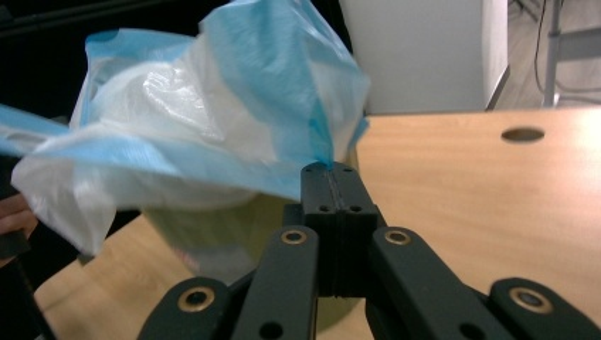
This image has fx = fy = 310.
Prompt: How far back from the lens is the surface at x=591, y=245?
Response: 257 millimeters

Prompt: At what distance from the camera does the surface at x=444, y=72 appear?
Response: 1715 millimeters

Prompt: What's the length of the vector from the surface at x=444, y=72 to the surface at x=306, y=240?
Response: 1919 millimeters

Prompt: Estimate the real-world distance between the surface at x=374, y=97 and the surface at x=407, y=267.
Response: 2089 millimeters

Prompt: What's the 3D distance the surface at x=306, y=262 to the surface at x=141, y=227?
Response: 557 millimeters

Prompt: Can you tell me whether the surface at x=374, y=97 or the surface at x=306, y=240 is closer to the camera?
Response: the surface at x=306, y=240

